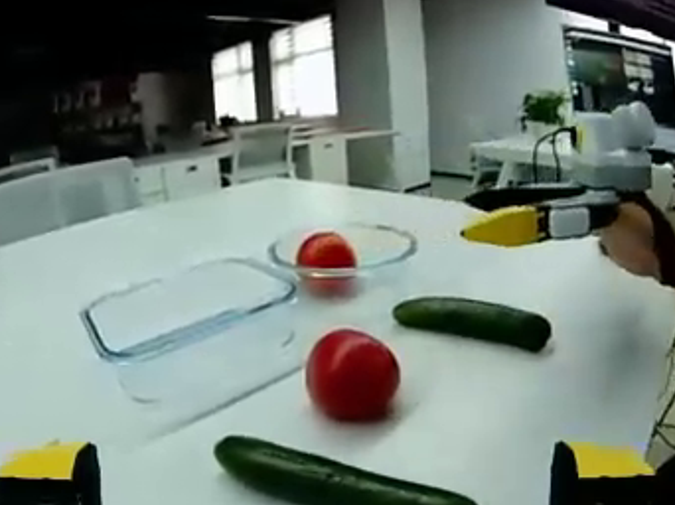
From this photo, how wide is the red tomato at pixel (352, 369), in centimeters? 6.6 cm
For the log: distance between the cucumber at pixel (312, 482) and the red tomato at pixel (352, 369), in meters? 0.087 m
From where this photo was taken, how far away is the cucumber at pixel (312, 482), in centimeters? 20.2 cm
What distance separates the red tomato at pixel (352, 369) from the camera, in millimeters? 272 mm
